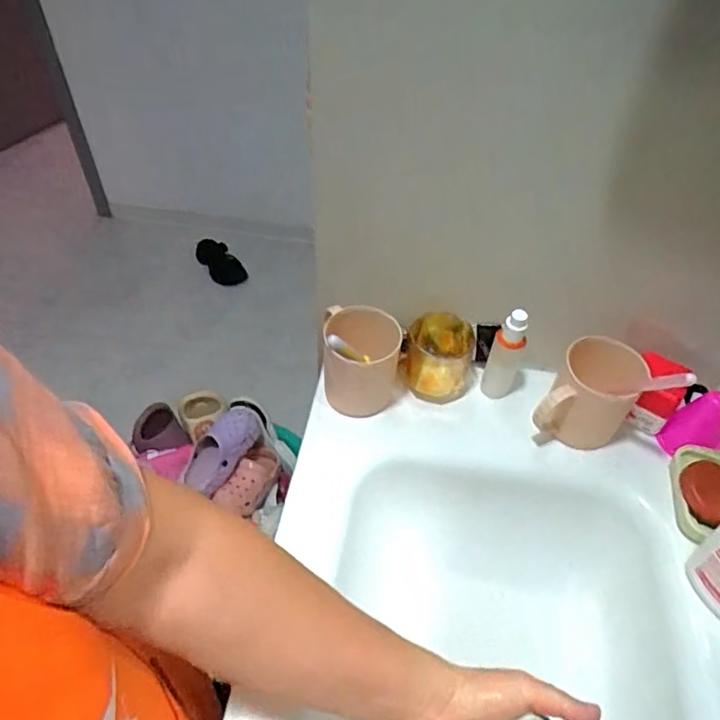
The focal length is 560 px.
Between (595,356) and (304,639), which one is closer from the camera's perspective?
(304,639)

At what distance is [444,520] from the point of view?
26.05 inches

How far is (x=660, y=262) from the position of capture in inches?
25.26

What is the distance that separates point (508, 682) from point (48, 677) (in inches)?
12.15

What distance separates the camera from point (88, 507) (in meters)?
0.240

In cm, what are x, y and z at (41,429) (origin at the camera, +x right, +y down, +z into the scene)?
(-13.1, 2.8, 23.1)

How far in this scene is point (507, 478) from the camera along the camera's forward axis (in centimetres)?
66.1

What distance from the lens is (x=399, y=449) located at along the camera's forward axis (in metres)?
0.656

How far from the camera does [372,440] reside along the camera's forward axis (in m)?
0.661

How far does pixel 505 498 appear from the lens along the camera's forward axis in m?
0.662

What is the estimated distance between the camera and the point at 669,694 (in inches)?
23.23

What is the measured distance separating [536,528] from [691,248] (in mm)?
362

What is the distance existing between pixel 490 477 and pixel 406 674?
1.071ft

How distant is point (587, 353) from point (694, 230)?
6.73 inches

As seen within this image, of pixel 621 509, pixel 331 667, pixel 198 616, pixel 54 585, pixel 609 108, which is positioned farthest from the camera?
pixel 621 509

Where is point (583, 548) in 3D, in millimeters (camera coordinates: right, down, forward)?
(260, 219, 654)

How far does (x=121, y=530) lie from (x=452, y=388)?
19.48 inches

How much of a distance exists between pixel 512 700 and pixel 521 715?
0.042 ft

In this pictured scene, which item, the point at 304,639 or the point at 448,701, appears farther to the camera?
the point at 448,701

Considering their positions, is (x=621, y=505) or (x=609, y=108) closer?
(x=609, y=108)

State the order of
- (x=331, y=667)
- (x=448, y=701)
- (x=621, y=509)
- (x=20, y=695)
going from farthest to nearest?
(x=621, y=509) > (x=448, y=701) > (x=331, y=667) > (x=20, y=695)

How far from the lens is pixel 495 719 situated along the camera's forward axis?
1.278ft

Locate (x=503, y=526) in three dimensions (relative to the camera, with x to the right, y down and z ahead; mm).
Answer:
(169, 197, 664)
